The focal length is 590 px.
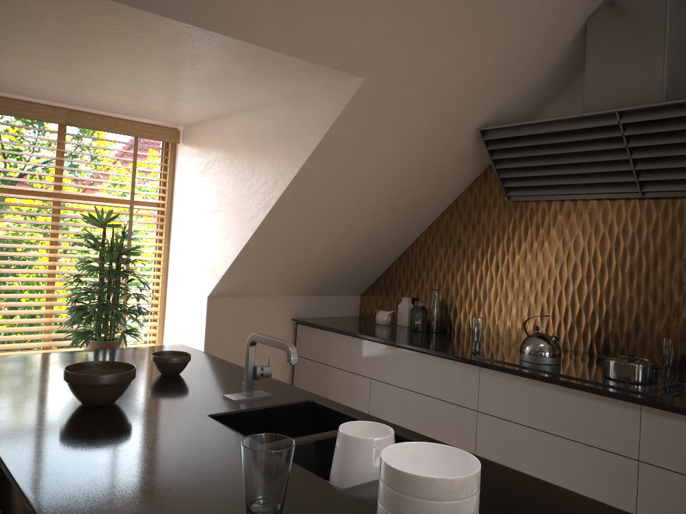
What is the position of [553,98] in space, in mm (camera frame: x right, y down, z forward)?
(1169, -745, 3305)

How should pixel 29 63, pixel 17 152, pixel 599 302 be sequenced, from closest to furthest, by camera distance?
pixel 29 63 → pixel 599 302 → pixel 17 152

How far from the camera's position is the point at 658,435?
2230mm

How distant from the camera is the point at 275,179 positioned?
314cm

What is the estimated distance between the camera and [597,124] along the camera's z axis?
277 centimetres

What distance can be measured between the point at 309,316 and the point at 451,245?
3.63 feet

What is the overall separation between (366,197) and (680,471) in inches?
77.7

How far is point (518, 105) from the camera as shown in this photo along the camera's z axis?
3.24 m

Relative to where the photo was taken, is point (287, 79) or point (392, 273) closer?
point (287, 79)

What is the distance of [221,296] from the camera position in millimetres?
3693

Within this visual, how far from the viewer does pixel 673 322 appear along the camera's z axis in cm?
277

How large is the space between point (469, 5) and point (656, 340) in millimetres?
1787

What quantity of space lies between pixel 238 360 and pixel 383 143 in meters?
1.71

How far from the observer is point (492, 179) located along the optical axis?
11.8ft

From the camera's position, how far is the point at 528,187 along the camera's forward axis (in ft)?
10.9

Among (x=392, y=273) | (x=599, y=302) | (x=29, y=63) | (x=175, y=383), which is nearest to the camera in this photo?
(x=175, y=383)

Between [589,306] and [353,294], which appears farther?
[353,294]

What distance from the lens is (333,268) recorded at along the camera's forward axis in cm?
395

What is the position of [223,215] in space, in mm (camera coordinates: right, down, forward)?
(-715, -96, 3550)

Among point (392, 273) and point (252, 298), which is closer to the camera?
point (252, 298)

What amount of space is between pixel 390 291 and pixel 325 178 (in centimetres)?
137

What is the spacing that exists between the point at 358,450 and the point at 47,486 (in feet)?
2.19

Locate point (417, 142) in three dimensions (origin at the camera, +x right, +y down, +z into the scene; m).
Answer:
(0.39, -0.48, 3.16)
